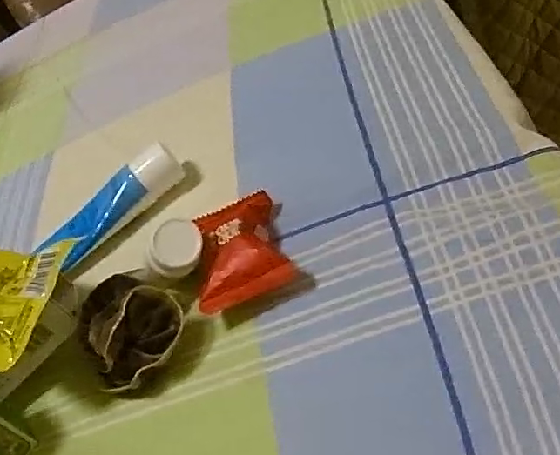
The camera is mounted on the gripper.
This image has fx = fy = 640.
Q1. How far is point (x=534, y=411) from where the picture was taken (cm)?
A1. 23.0cm

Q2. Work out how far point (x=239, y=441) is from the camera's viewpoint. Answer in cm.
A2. 26.8cm

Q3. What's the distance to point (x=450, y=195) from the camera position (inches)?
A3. 12.4in

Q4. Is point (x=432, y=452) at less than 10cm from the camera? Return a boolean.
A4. false

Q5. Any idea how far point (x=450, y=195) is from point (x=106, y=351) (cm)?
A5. 18.0cm

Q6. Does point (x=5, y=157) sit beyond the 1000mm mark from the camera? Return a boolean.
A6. false

